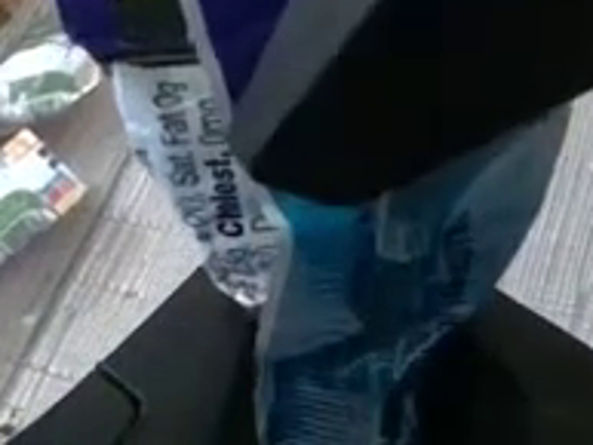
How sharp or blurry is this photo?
The photo is rather blurry and low in detail.

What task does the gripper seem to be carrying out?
Picking up a wrapped package

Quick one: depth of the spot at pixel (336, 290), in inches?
3.2

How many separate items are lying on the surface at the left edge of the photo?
There are two items at the left edge.

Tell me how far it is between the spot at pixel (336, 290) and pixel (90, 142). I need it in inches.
11.2

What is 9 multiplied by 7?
63

